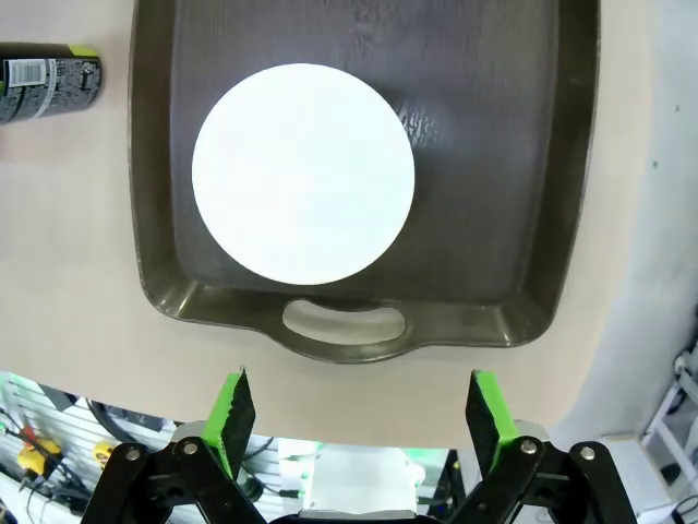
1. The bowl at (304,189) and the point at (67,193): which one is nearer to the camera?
Looks like the bowl at (304,189).
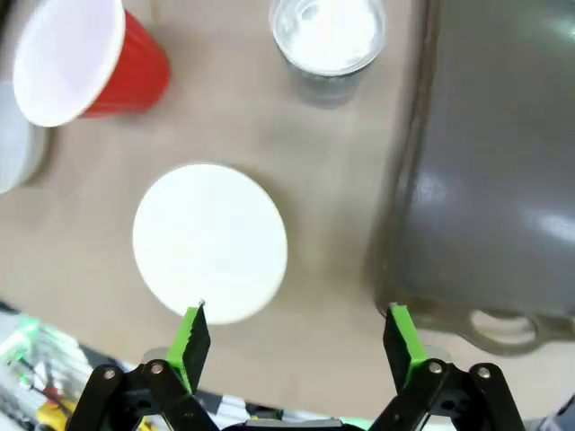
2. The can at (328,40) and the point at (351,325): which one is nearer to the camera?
Looks like the can at (328,40).
